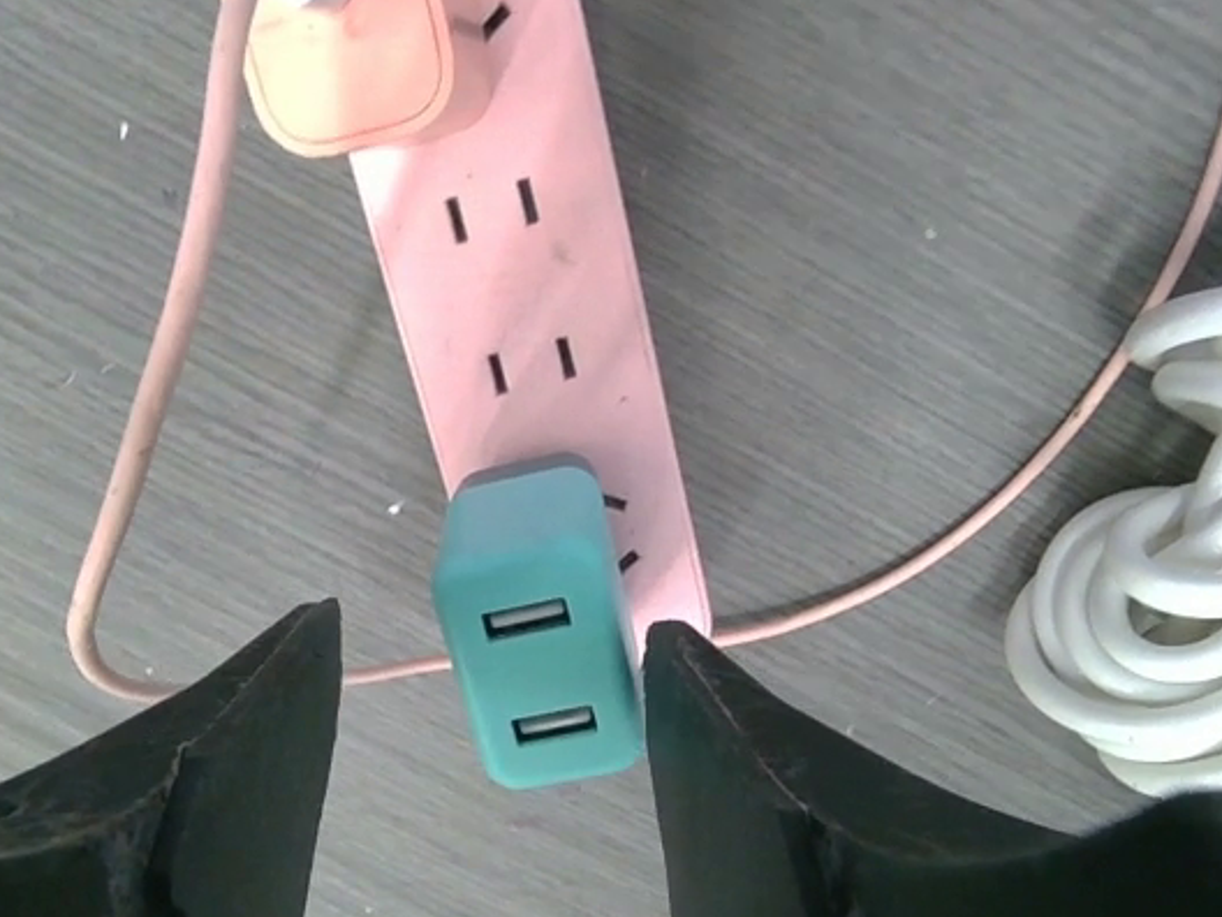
[request] Compared with 1 centimeter, is the teal plug wider?
(a) No (b) Yes
[reply] (b) Yes
[request] With respect to the pink power strip, does the teal plug appear down or up in the frame?
(a) down (b) up
[reply] (a) down
